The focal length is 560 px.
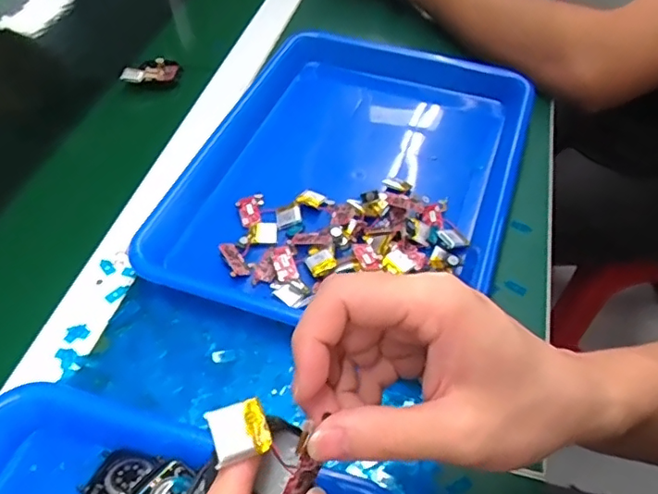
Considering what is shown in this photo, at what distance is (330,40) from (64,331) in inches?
14.33

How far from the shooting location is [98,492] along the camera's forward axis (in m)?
0.297

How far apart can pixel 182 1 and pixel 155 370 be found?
3.697ft

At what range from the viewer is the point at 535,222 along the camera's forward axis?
0.446 meters

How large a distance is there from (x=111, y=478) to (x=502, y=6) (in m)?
0.514

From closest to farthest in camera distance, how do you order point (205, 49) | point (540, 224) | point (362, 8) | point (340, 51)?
point (540, 224) < point (340, 51) < point (362, 8) < point (205, 49)

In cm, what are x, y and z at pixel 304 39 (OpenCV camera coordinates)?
(-2.5, -20.9, 56.1)

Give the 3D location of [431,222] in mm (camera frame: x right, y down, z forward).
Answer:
(81, -19, 437)

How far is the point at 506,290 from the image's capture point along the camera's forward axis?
0.405 m

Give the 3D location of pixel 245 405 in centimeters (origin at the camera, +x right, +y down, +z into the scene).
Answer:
(-3.1, 5.9, 20.6)

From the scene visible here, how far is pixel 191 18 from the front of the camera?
4.481ft

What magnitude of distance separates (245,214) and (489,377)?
0.278 metres

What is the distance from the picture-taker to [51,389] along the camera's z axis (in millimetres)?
330

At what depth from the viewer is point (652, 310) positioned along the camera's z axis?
1.215m

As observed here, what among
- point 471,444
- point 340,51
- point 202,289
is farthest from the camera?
point 340,51

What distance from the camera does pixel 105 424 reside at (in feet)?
1.064

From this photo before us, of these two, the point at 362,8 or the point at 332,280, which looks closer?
the point at 332,280

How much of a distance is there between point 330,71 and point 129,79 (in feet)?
0.663

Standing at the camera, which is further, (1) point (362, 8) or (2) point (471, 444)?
(1) point (362, 8)

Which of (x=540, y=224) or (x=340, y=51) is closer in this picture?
(x=540, y=224)

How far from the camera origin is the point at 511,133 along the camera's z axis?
49.9 cm

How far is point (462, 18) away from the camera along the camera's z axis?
588 millimetres

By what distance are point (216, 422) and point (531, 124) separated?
0.429 m
